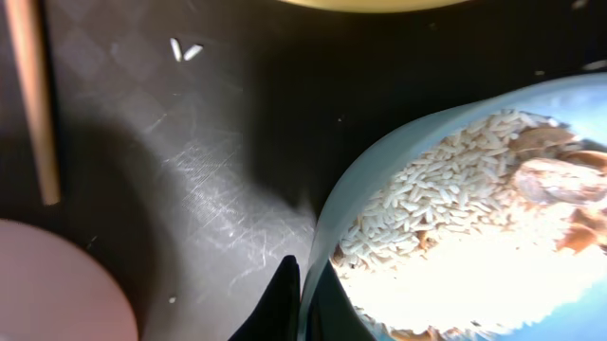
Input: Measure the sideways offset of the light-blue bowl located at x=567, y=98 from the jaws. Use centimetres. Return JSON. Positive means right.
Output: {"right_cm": 8.5}
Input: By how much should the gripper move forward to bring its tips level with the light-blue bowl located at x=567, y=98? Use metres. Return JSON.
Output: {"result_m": 0.026}
